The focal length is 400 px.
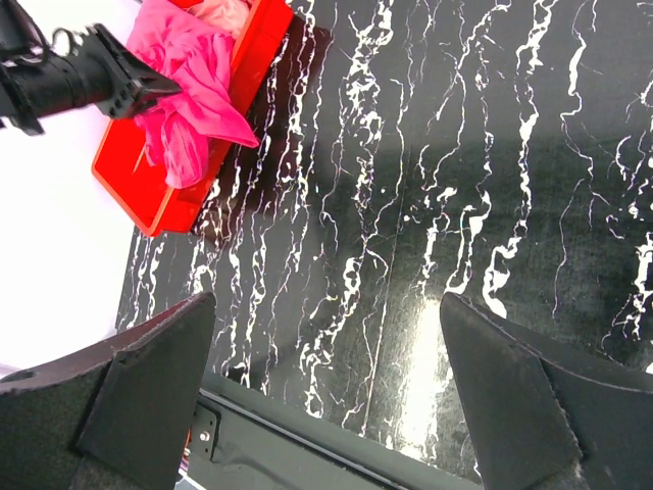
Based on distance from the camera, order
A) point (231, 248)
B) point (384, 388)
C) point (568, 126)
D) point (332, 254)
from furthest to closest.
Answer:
point (231, 248) → point (332, 254) → point (384, 388) → point (568, 126)

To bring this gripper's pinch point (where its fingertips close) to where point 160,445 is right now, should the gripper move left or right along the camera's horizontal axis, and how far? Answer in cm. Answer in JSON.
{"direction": "left", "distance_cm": 4.2}

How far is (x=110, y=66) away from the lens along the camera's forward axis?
0.48 meters

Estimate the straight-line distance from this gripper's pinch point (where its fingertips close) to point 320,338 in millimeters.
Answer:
372

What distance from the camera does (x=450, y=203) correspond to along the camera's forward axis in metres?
0.44

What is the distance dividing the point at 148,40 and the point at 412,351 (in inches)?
27.81

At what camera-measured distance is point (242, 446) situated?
0.56m

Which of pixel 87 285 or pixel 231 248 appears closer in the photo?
pixel 231 248

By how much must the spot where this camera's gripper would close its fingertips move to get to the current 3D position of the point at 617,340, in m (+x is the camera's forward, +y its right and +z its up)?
(0.186, 0.245, -0.058)

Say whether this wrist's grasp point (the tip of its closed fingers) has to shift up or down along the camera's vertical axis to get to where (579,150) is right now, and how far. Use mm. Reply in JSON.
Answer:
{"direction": "up", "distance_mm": 112}

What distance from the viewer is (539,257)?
379 mm

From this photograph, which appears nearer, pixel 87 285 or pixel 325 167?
pixel 325 167

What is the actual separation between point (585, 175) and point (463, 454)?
0.958 feet

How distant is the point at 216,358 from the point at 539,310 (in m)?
0.46

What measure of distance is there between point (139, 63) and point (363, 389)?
498 millimetres

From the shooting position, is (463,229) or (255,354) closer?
(463,229)

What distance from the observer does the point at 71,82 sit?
17.52 inches

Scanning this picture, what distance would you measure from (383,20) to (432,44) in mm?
90

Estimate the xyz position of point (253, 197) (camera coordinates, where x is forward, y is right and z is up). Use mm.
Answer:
(619, -119, 80)

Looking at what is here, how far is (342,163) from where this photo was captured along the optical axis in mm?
530

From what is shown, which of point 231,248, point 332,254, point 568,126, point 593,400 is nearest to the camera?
point 593,400

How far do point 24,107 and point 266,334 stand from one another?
38.1cm

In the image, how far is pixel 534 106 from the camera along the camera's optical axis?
0.40 meters

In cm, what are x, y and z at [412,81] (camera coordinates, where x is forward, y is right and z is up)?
(48.7, 10.0, 20.6)

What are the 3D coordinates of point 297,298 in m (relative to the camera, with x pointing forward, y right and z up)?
(0.540, -0.045, -0.066)

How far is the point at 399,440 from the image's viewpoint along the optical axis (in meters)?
0.43

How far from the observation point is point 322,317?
51.2 centimetres
